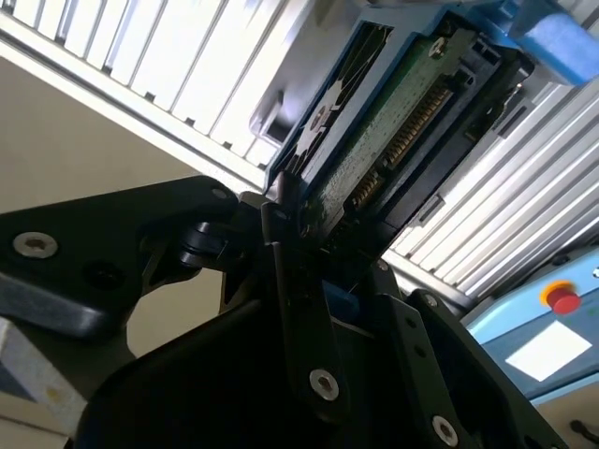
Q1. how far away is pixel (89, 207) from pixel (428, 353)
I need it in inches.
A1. 3.2 inches

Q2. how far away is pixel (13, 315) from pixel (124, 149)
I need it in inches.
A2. 13.3 inches

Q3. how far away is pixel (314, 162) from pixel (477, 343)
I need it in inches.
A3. 3.3 inches

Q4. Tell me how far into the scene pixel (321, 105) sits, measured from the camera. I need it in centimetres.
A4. 17.2 centimetres

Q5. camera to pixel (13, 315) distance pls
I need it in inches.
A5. 2.3 inches

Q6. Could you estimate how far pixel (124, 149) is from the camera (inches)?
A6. 14.2 inches

